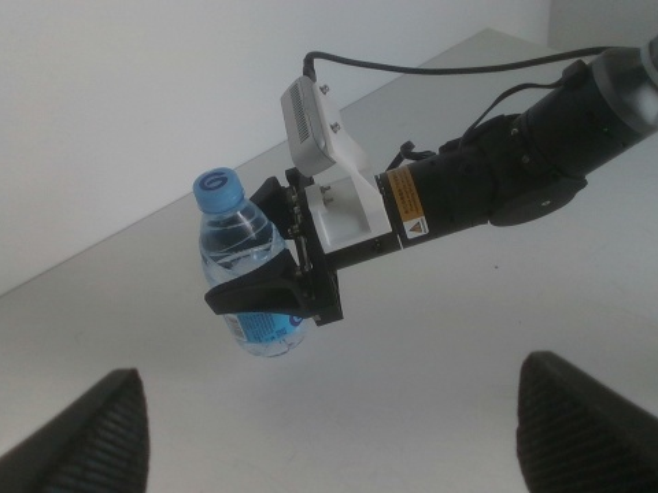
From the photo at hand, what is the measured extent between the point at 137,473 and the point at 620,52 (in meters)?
0.345

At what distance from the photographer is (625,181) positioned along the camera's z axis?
64.1cm

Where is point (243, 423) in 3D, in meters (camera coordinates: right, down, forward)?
(-0.070, 0.145, 0.506)

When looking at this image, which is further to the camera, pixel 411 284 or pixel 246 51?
pixel 246 51

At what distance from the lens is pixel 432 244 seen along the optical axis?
24.36 inches

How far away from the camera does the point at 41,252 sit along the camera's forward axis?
67.0 centimetres

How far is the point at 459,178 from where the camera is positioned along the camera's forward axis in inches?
15.50

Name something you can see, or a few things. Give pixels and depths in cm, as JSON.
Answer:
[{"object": "bottle", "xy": [243, 267], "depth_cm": 41.7}]

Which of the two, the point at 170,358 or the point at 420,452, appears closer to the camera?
the point at 420,452

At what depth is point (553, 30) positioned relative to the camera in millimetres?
1073

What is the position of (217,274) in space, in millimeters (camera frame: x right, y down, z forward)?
(-77, 19, 426)

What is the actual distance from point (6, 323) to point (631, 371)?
583 mm

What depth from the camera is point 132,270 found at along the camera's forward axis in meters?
0.662

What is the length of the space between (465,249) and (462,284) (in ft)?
0.147

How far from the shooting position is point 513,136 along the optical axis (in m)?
0.385

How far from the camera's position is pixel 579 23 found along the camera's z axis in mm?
1019

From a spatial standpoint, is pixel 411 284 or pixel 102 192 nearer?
pixel 411 284

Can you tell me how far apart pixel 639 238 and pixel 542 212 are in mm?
232
